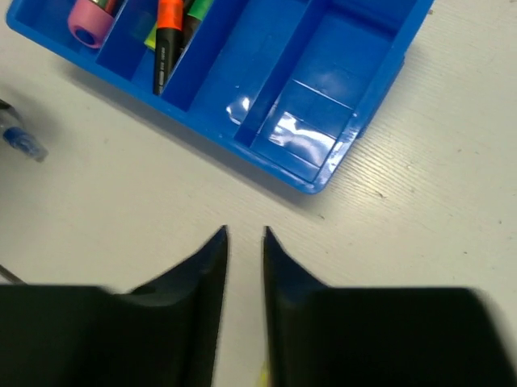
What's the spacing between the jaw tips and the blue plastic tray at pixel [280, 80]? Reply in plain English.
Distance from the fingertips to the blue plastic tray: 0.213 m.
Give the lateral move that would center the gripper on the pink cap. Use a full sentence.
The off-center distance of the pink cap from the gripper centerline is 0.175 m left.
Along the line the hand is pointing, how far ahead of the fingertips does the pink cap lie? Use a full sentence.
The axial distance from the jaws to the pink cap is 0.274 m.
